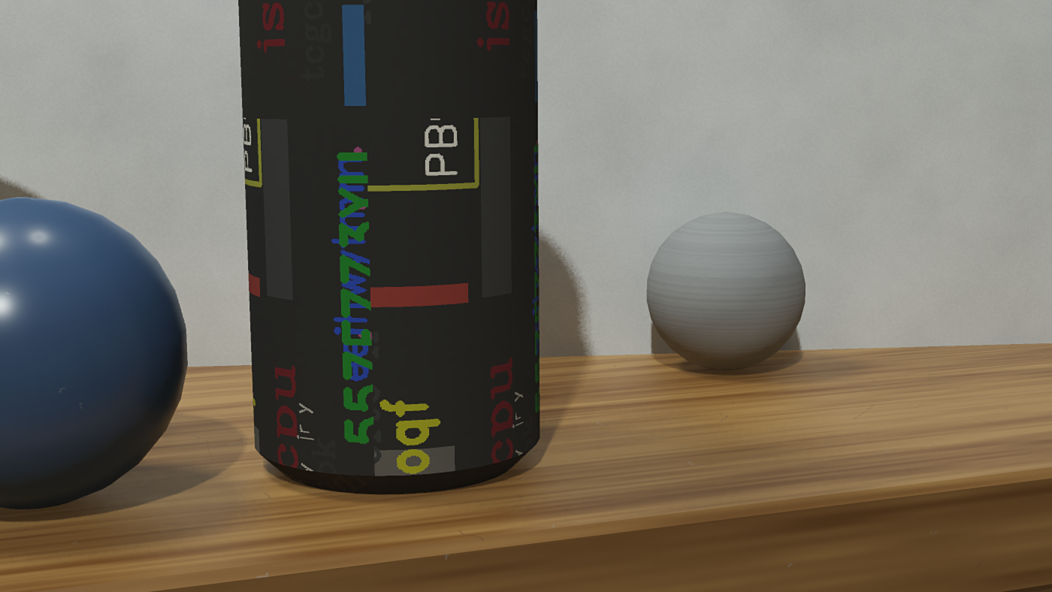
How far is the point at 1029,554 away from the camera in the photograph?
33.4 centimetres

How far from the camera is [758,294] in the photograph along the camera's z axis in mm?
423

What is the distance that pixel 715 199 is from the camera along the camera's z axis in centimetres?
47.1

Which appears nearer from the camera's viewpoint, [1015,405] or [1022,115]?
[1015,405]

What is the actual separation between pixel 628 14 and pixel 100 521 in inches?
9.60

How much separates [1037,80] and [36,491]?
1.138 feet

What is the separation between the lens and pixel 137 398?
0.29m

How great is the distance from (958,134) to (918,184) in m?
0.02

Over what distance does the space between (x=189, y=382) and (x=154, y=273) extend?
139 millimetres

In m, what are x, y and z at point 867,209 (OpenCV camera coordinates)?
(0.114, -0.029, 0.476)

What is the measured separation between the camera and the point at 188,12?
1.457ft

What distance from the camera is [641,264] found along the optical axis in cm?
47.1

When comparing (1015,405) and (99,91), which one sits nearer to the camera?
(1015,405)

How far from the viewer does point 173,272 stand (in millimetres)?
456

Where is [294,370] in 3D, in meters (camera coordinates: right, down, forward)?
(-0.051, 0.016, 0.313)

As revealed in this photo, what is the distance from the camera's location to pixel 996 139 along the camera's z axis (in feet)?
1.57

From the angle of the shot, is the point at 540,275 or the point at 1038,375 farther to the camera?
the point at 540,275
